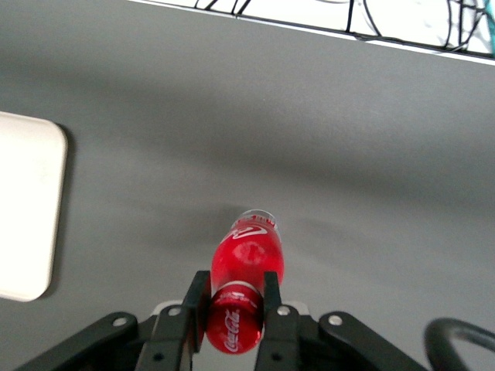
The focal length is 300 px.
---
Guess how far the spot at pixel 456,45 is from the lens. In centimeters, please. about 38.6 cm
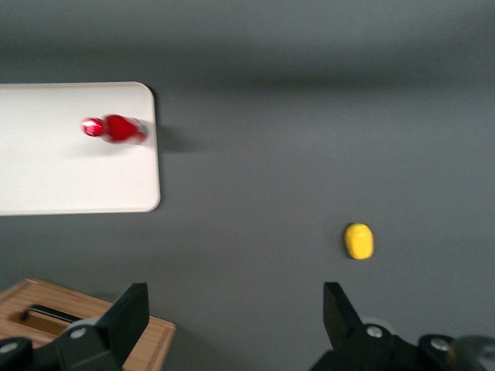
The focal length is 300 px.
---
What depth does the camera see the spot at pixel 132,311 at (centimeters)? about 12.2 cm
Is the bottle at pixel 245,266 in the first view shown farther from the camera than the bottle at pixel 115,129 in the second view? no
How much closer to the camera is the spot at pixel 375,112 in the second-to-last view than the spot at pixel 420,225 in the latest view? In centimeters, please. 26.8 cm
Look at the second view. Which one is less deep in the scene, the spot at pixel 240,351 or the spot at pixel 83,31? the spot at pixel 83,31
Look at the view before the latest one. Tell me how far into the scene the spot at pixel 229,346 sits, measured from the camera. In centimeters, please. about 13.1 cm
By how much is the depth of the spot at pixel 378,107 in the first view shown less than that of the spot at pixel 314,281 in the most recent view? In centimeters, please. 27.8 cm
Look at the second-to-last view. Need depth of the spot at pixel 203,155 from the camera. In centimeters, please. about 41.1 cm
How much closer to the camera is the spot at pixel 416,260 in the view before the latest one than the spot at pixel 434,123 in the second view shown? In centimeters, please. 22.6 cm
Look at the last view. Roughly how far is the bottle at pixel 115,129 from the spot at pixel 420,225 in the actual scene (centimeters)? about 65.1 cm
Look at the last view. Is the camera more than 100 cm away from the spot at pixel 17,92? no
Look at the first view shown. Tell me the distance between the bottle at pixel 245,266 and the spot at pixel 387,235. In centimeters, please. about 30.5 cm
